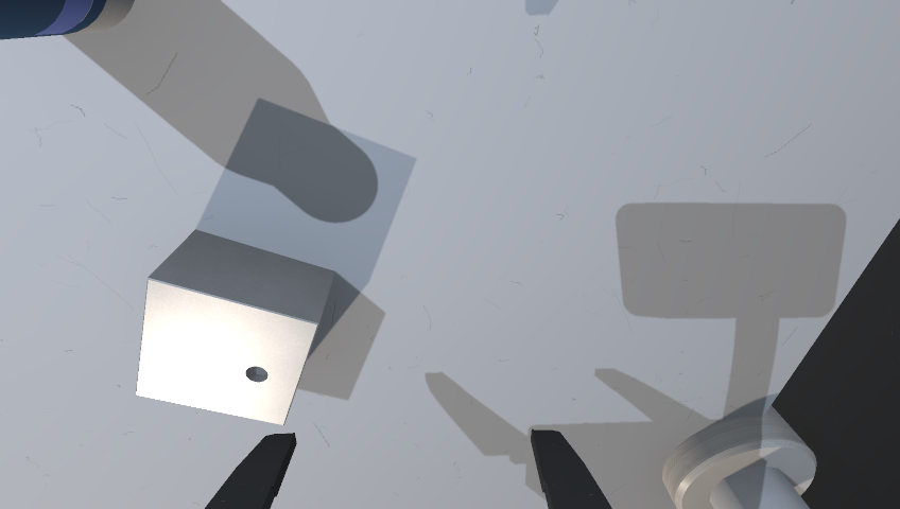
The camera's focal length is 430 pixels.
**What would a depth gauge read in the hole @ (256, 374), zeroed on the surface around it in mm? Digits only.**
4

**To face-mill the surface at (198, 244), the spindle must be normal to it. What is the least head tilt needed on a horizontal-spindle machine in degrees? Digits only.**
0

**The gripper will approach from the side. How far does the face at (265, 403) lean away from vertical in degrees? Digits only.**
90

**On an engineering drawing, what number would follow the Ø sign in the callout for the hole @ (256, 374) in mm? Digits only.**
9

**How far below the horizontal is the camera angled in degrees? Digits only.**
60

